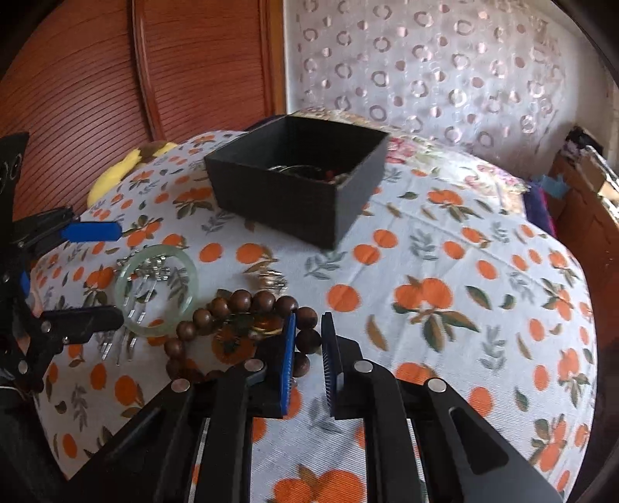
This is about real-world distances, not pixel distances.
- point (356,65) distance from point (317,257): 2113 millimetres
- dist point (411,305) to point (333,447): 100 millimetres
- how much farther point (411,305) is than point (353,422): 45 millimetres
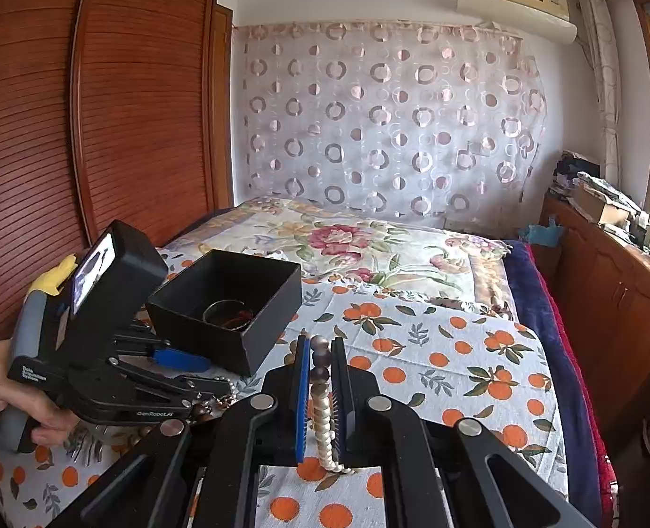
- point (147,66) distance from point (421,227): 1432 millimetres
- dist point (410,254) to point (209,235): 797 millimetres
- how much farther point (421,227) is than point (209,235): 269 millimetres
